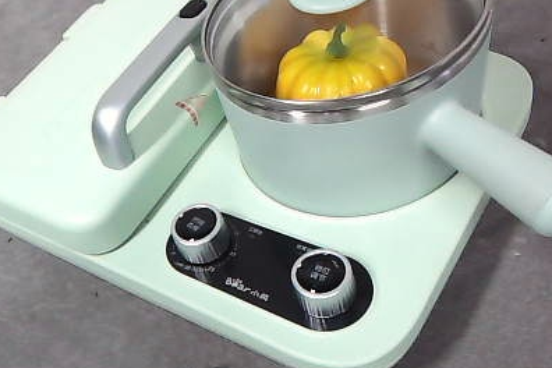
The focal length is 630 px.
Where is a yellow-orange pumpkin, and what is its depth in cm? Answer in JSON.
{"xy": [339, 63], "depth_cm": 38.4}
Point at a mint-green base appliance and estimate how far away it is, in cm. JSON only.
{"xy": [161, 259], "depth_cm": 39.9}
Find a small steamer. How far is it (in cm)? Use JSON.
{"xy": [354, 147], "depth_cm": 32.9}
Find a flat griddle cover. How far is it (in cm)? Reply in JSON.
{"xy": [69, 133], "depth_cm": 44.8}
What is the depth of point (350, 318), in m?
0.34
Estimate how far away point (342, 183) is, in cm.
35.4
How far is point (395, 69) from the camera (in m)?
0.38
